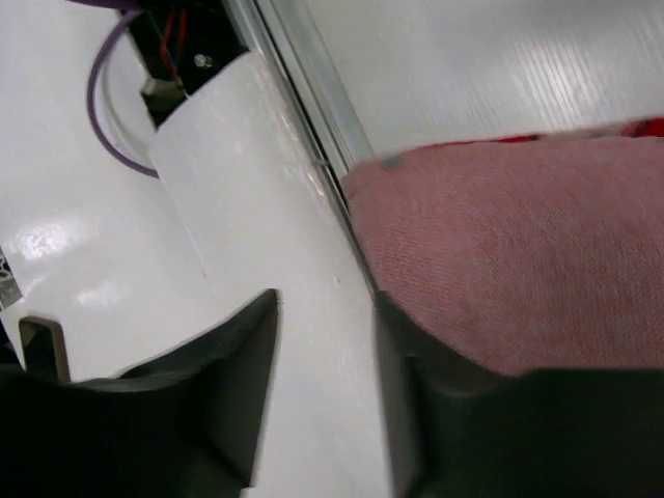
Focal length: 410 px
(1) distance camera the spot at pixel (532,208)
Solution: about 208 millimeters
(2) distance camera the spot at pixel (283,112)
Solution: about 305 millimeters
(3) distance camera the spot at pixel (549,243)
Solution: about 200 millimeters
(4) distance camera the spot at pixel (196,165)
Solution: about 349 millimeters
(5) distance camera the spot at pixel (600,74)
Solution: about 221 millimeters
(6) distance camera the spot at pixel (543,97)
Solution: about 236 millimeters
